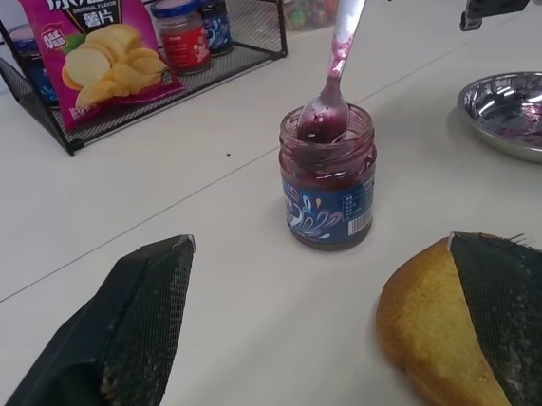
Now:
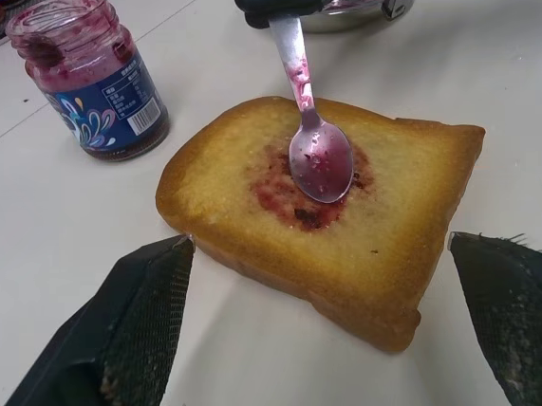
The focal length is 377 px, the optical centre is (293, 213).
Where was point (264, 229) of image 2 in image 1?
[501, 404]
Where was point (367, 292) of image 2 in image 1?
out of view
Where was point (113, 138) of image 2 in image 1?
[328, 234]
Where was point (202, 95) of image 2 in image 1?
[402, 199]
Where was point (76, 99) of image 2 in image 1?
[317, 199]
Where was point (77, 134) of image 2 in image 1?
[296, 220]
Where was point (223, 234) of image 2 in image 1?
[455, 393]
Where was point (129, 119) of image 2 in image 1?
[350, 222]
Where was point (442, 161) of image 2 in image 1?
out of view
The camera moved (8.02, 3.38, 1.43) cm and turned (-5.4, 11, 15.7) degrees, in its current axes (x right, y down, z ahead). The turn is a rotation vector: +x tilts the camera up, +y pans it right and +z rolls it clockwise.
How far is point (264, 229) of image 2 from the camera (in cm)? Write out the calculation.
Same point in image 1: (501, 404)
Lens distortion: small
Without the rotation = (501, 404) rotated by (5.4, -11, -15.7) degrees = (443, 301)
Disparity in x = 443 − 264 = 179 px
Pixels from centre = 443 − 293 = 150 px
Depth = (focal length × move right − pixels from centre × move ahead) / disparity = (377 × 8.02 − 150 × 1.43) / 179 = (3023.54 − 214.5) / 179 = 2809.04 / 179 = 15.7 cm
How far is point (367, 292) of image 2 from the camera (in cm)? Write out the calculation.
Same point in image 1: out of view, so can't triangulate
Estimated depth ≈ 12.8 cm
